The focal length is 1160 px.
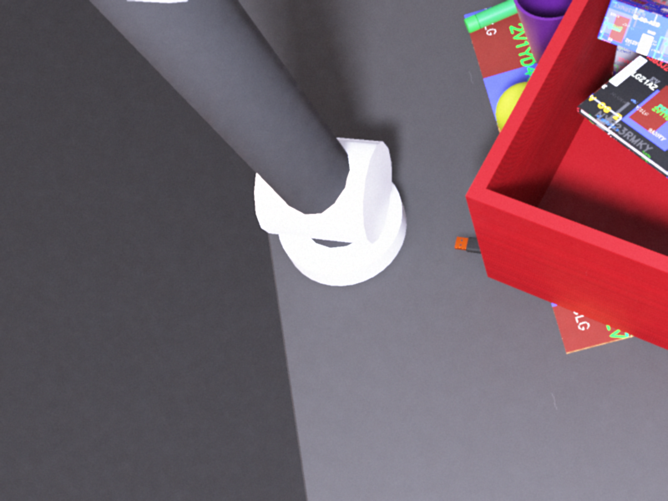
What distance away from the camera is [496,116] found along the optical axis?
1174 millimetres

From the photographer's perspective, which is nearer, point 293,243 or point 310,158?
point 310,158

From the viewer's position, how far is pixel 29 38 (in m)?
2.312

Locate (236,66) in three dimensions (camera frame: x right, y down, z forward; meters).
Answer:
(-0.068, -0.128, 0.805)

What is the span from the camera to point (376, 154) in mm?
1085

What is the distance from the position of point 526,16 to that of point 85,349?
3.650 feet

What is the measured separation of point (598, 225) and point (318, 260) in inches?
10.89

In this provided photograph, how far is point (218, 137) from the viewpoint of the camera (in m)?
2.102

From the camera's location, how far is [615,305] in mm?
1034

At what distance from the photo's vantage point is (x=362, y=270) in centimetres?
114.9

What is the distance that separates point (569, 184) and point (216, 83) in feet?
1.559

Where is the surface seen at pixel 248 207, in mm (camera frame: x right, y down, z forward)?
(-150, -75, 2023)

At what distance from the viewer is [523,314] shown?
3.662ft

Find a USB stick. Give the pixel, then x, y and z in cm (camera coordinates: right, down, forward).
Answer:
(468,245), at (13.3, -0.5, 115.3)

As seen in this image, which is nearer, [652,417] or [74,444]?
[652,417]

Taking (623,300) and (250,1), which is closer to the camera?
(623,300)

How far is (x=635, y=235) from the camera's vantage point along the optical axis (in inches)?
44.05

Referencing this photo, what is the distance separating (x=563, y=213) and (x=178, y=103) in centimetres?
116.0
